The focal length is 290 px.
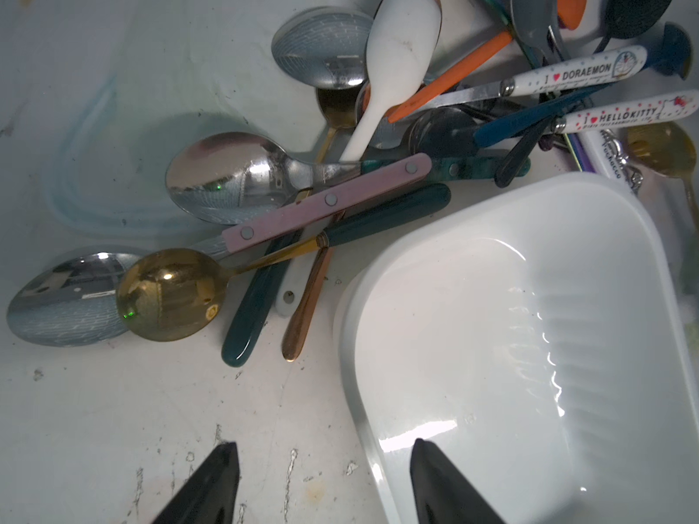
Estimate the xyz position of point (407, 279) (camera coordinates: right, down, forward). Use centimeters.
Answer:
(3.5, 1.1, 18.6)

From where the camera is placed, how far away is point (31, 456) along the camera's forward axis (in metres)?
0.133

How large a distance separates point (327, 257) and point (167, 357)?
102mm

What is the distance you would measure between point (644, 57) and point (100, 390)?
1.122ft

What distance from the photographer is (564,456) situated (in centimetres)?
21.5

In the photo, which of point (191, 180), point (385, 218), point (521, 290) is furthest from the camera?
point (521, 290)

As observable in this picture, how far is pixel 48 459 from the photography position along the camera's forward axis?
5.32 inches

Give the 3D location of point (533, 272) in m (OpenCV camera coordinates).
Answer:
(0.123, 0.007, 0.209)

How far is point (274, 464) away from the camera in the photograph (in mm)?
165

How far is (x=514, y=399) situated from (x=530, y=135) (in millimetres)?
157

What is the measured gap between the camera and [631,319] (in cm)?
17.5

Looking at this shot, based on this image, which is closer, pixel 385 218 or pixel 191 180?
pixel 191 180

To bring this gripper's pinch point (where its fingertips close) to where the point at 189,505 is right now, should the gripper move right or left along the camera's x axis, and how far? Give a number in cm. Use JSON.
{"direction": "left", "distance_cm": 2.8}

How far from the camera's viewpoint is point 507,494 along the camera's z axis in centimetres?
20.3

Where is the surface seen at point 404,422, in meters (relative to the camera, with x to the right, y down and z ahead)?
(0.034, 0.095, 0.185)

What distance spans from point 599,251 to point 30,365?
30.9 cm

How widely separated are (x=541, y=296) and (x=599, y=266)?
38mm

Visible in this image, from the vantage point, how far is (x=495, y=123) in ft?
0.574

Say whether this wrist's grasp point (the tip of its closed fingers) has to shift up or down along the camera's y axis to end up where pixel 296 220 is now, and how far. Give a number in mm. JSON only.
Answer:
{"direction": "up", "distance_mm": 74}

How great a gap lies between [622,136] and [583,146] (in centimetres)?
4.4

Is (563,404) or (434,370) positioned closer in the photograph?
(434,370)

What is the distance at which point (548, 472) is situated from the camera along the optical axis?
0.212 metres

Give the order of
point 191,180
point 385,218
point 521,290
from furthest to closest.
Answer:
point 521,290 > point 385,218 > point 191,180

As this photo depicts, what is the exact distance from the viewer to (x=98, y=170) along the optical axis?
0.142 meters

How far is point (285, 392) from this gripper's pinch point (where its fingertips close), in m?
0.082

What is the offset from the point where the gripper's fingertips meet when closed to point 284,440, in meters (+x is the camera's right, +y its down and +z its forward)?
(-0.031, 0.044, 0.074)

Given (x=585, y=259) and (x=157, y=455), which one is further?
(x=585, y=259)
